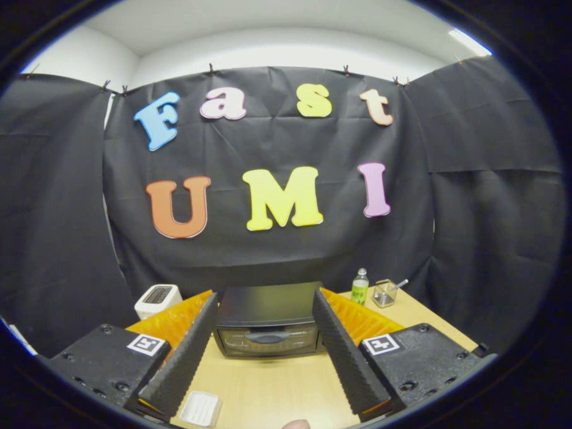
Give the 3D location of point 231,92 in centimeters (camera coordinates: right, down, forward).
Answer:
(-28.5, -78.8, 92.8)

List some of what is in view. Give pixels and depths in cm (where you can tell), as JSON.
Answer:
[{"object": "toaster oven", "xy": [267, 321], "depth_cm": 43.1}, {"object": "small green bottle", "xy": [360, 287], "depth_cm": 65.8}, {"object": "desk", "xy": [269, 387]}, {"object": "white appliance", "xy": [157, 299], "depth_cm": 54.4}]

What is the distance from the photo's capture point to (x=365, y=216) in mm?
986

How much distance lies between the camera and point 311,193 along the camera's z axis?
0.980 metres

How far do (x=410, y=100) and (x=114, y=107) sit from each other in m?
1.954

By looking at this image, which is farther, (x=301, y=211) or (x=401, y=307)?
(x=301, y=211)

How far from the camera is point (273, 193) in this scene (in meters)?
0.953

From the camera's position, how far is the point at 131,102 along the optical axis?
0.830m

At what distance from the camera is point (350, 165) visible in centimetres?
101.2

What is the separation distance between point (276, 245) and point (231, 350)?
0.572 meters

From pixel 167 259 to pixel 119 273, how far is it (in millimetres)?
316

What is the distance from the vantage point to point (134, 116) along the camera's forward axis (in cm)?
84.0

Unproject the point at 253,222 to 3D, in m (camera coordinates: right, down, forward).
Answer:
(-0.145, 0.041, 0.929)

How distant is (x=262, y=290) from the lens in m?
0.597

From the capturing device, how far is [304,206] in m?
0.969

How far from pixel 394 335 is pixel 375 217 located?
1021mm

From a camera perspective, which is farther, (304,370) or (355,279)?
(355,279)

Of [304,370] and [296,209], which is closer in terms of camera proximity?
[304,370]
